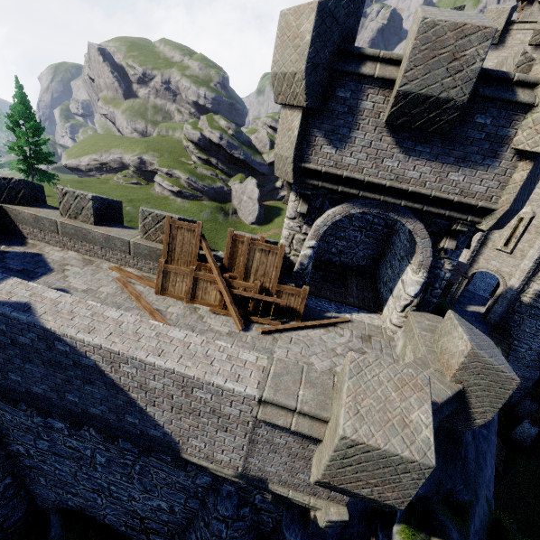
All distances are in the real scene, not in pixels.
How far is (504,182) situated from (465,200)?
82cm

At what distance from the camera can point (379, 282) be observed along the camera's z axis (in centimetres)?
1168

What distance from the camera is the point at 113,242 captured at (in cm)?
940

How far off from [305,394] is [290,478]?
215 cm

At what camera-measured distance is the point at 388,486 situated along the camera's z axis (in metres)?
4.38

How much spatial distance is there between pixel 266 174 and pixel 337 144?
196 ft

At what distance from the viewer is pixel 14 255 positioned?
30.2 feet

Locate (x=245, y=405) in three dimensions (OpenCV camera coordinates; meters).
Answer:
(-0.45, 2.44, 5.26)

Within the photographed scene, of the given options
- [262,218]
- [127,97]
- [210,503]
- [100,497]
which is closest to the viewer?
[210,503]

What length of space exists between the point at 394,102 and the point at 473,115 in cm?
176

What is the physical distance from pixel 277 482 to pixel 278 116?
7379cm

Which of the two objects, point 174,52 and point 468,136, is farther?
point 174,52

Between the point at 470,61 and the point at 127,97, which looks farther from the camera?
the point at 127,97

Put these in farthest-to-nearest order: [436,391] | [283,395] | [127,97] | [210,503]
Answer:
1. [127,97]
2. [210,503]
3. [436,391]
4. [283,395]

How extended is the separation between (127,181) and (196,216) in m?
18.4

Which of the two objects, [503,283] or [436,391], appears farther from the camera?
[503,283]

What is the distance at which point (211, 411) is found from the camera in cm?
555

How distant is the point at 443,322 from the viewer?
699 centimetres

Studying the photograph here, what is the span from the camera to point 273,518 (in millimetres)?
7669

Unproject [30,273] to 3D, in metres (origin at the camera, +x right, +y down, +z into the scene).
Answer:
(-7.08, 0.08, 8.56)

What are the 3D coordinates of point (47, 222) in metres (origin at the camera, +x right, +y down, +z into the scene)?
(-7.46, -1.60, 9.67)

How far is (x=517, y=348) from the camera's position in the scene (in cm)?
1851

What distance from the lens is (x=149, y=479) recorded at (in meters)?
8.26
